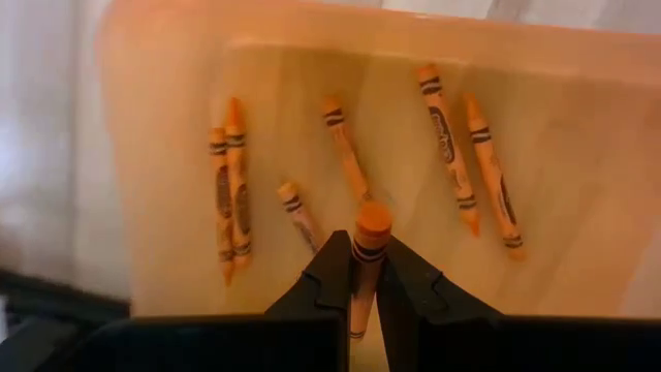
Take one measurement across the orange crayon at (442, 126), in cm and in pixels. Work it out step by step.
Physical size ≈ 9.1 cm
Edges: (425, 66), (474, 235)
Apparent size = √((474 − 425)² + (235 − 66)²) = 176 px
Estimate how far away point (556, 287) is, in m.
0.191
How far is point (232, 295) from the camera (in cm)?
20.5
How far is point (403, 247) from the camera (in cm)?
9.4
